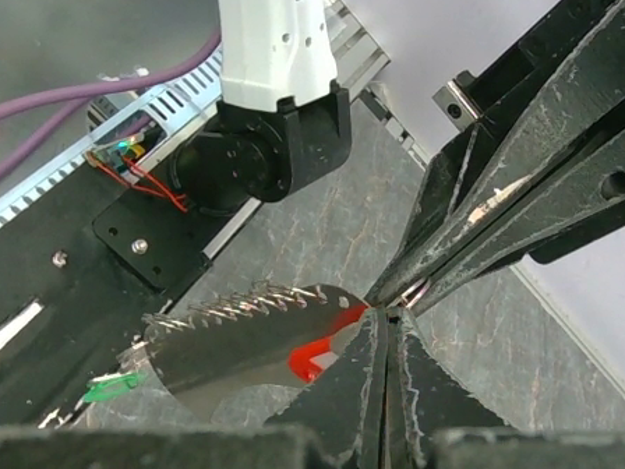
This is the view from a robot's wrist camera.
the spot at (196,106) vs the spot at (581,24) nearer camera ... The spot at (581,24)
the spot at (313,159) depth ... 0.40 m
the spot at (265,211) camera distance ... 0.54 m
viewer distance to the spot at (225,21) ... 0.37 m
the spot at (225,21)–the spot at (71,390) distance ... 0.25 m
